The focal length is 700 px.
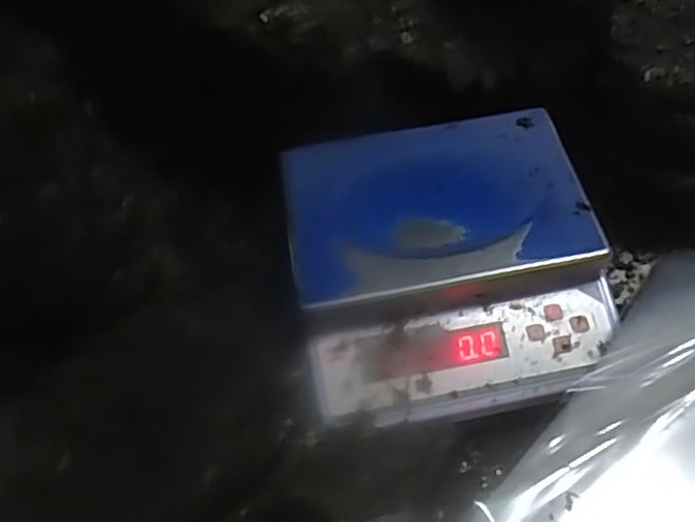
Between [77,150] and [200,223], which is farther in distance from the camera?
[200,223]

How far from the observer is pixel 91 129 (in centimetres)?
62.6

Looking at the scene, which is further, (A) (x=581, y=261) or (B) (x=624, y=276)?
(B) (x=624, y=276)

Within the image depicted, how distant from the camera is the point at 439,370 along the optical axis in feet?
1.94

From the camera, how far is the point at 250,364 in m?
0.58

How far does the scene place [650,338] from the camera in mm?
589

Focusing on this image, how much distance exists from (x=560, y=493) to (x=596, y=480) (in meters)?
0.03

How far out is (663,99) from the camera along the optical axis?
25.52 inches

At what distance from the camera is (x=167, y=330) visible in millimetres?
622

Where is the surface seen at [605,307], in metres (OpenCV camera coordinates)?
(0.231, 0.041, 0.600)

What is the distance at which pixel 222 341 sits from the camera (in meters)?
0.60

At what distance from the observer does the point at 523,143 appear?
2.277ft

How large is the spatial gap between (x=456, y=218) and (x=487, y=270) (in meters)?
0.06

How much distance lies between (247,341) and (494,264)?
22.3 cm

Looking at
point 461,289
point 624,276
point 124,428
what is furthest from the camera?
point 624,276

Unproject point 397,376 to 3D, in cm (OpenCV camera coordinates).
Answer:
(4.3, 9.9, 58.9)

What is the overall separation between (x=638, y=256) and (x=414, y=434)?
1.105 feet

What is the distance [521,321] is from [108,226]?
357mm

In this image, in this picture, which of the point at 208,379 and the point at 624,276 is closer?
the point at 208,379

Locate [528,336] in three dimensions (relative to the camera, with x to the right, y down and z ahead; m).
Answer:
(0.160, 0.067, 0.599)

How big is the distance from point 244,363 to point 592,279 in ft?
1.03

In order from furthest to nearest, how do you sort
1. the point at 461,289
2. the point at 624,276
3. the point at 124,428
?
1. the point at 624,276
2. the point at 461,289
3. the point at 124,428

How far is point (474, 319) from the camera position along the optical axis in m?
0.61
